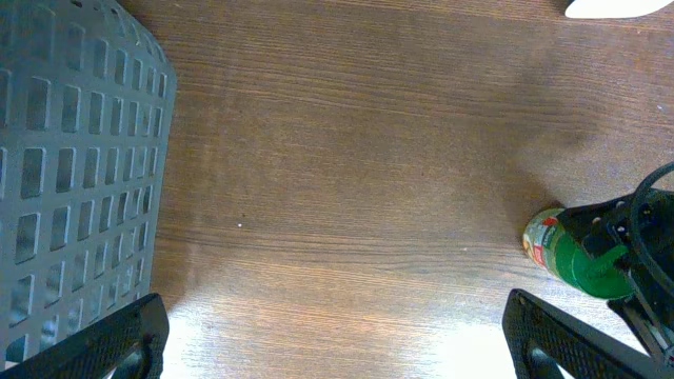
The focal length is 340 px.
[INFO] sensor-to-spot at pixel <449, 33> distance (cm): 34.9
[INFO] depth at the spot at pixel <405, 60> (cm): 35.3
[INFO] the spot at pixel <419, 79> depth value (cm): 35.4
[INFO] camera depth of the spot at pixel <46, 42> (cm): 17.9
